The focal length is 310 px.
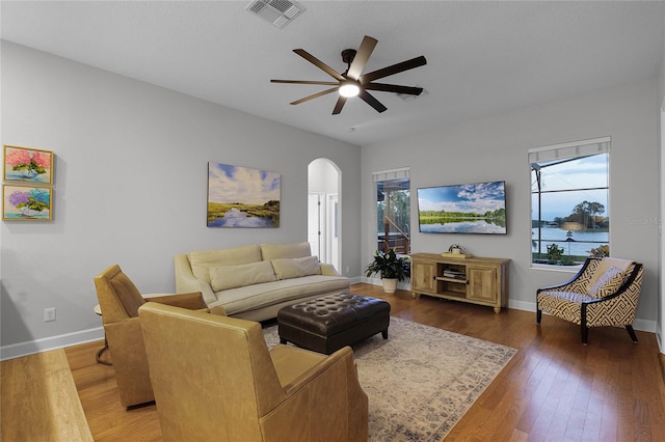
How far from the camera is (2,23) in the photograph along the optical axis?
8.49 ft

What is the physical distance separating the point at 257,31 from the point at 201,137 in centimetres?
189

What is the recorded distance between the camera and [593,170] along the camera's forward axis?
4172mm

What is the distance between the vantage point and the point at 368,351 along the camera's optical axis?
3.00 meters

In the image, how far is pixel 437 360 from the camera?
2812 millimetres

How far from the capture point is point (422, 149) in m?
5.58

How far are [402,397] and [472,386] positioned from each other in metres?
0.58

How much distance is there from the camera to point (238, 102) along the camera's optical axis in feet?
13.9

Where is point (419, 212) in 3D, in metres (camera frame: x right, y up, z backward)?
(1.55, 0.16, -5.54)

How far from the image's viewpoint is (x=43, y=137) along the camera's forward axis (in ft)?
9.86

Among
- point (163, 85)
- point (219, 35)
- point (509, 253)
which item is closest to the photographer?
point (219, 35)

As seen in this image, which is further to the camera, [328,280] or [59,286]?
[328,280]

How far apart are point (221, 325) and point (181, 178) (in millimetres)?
3358

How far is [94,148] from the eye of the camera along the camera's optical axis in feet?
10.8

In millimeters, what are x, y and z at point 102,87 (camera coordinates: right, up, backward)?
(-2471, 1434, -3338)

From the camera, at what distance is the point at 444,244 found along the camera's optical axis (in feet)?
17.4

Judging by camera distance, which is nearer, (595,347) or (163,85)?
(595,347)

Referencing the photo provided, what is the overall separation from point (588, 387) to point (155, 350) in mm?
2958

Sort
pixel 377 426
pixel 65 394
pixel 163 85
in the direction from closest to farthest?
pixel 377 426 < pixel 65 394 < pixel 163 85

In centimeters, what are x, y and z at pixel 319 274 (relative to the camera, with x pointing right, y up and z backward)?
(-20, -82, -479)

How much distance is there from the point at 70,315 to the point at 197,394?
2.86 metres

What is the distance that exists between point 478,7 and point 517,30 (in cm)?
54

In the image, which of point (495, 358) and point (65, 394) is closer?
point (65, 394)
